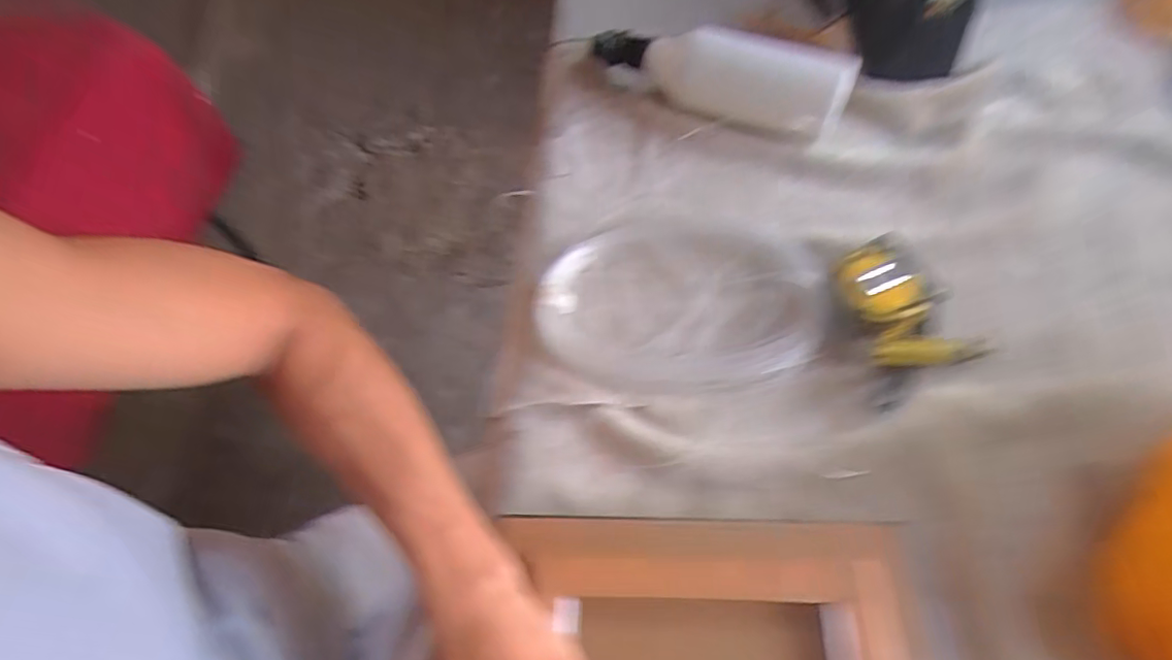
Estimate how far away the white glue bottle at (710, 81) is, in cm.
51.5
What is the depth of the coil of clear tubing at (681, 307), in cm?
43.4
